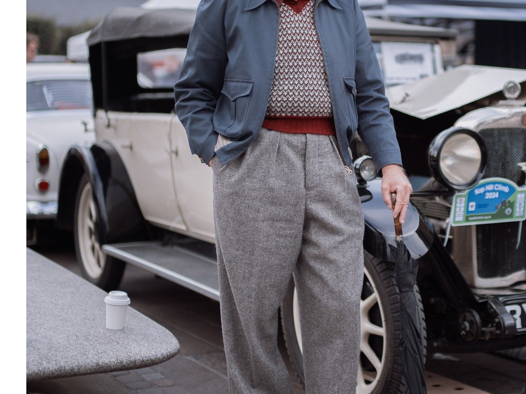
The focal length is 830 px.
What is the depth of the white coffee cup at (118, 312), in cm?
317.6
